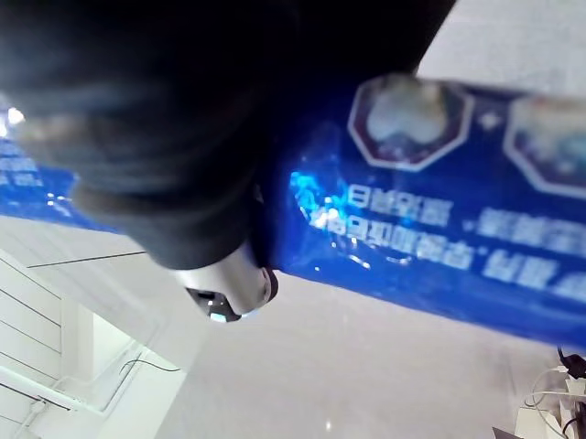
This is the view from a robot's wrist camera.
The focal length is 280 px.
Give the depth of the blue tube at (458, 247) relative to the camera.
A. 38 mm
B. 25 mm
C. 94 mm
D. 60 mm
D
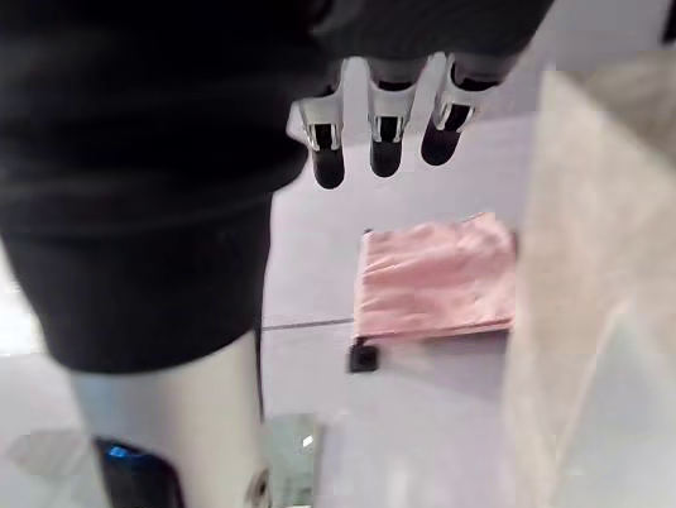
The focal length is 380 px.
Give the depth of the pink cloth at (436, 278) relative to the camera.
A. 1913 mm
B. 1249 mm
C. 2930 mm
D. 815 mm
D
